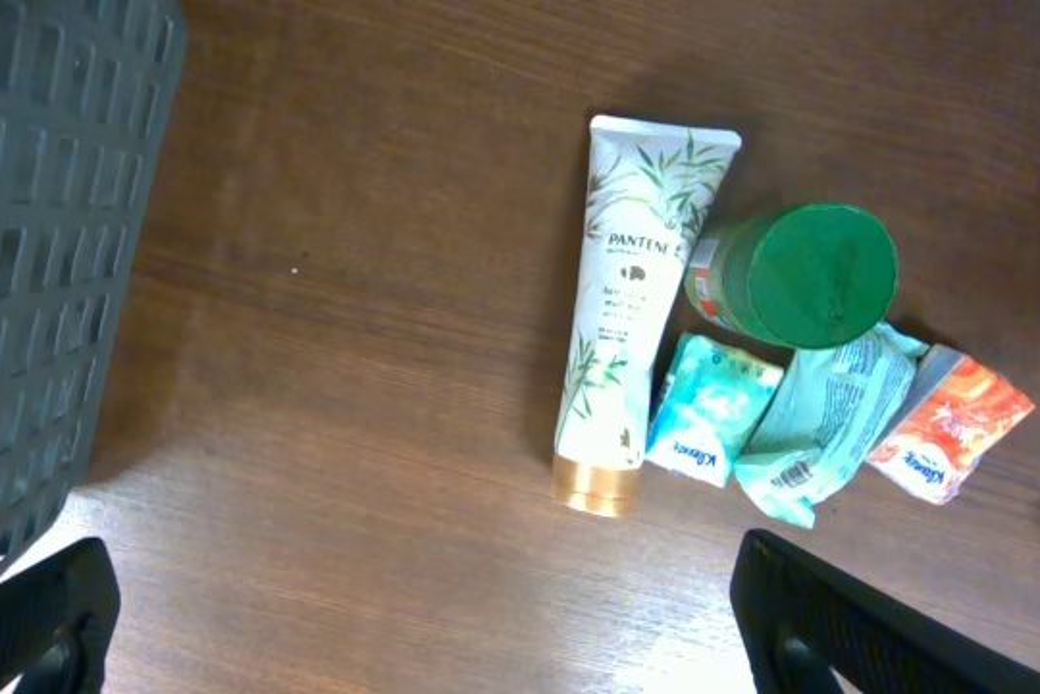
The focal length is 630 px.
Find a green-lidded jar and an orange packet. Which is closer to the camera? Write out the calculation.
Green-lidded jar: pixel (794, 272), depth ≈ 27.4 cm
Orange packet: pixel (963, 407), depth ≈ 30.4 cm
Depths: 27.4 < 30.4
Closer: green-lidded jar
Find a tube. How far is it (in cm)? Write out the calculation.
Location: (661, 164)
Edge pixels: (618, 515), (666, 126)
Span in the image = √((666 - 618)² + (515 - 126)²) = 392 px
Actual span ≈ 21.0 cm
Depth = focal length · actual span / span in the image = 630 · 21.0 / 392 = 33.8 cm
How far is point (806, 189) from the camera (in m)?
0.350
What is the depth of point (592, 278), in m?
0.336
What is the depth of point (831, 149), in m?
0.346
